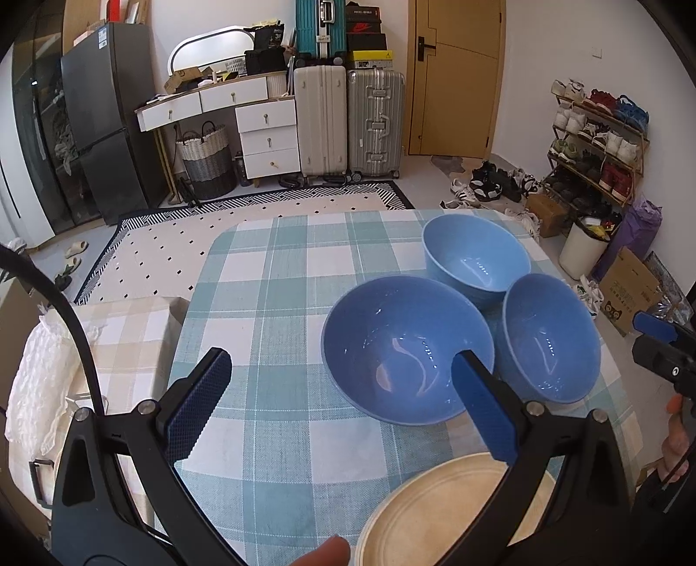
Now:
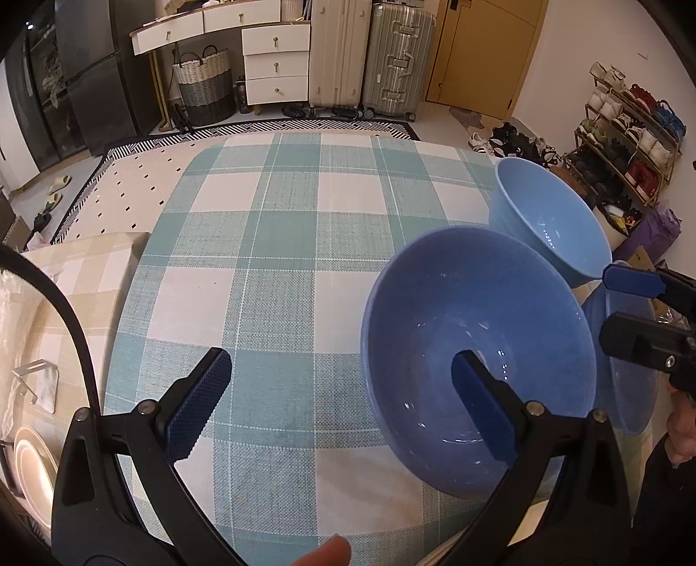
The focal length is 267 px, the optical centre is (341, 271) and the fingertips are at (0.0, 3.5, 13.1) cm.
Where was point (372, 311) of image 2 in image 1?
[325, 336]
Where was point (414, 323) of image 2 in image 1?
[362, 341]
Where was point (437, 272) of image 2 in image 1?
[372, 304]
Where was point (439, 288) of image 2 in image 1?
[376, 314]
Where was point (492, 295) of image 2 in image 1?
[416, 317]
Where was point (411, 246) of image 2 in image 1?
[350, 292]
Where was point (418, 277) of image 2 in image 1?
[358, 309]
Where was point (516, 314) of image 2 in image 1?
[436, 327]
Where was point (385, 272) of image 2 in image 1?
[332, 310]
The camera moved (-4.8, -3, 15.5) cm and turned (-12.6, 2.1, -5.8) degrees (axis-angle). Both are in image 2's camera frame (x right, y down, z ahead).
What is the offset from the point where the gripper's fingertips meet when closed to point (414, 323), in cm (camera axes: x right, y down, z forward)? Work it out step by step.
In image 1: (362, 341)
Lens distortion: small
Corrected for the turn = (362, 341) rotated by (12.6, -2.1, 5.8) degrees = (348, 282)
Disparity in x = 348 - 414 = -66 px
Pixels from centre = 348 - 341 = 7 px
Depth = (focal length · move right - pixels from centre · move ahead) / disparity = (267 · (-4.8) - 7 · 15.5) / (-66) = (-1281.6 - 108.5) / (-66) = -1390.1 / (-66) = 21.1 cm
Right of the camera ≈ 6.0 cm
Down from the camera ≈ 4.3 cm
From the fingertips = (right, down, depth) - fingertips = (6.0, 4.3, 21.1) - (0.0, 3.5, 13.1) = (6.0, 0.8, 8.0) cm
Would closing now pinch that exact spot? no
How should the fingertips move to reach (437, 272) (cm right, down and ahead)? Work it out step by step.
In image 1: (372, 304)
Lens distortion: small
Corrected for the turn = (372, 304) rotated by (12.6, -2.1, 5.8) degrees = (361, 248)
Disparity in x = 361 - 437 = -76 px
Pixels from centre = 361 - 341 = 20 px
Depth = (focal length · move right - pixels from centre · move ahead) / disparity = (267 · (-4.8) - 20 · 15.5) / (-76) = (-1281.6 - 310) / (-76) = -1591.6 / (-76) = 20.9 cm
Right of the camera ≈ 7.9 cm
Down from the camera ≈ 0.1 cm
From the fingertips = (right, down, depth) - fingertips = (7.9, 0.1, 20.9) - (0.0, 3.5, 13.1) = (7.9, -3.4, 7.8) cm
Would closing now pinch that exact spot? no
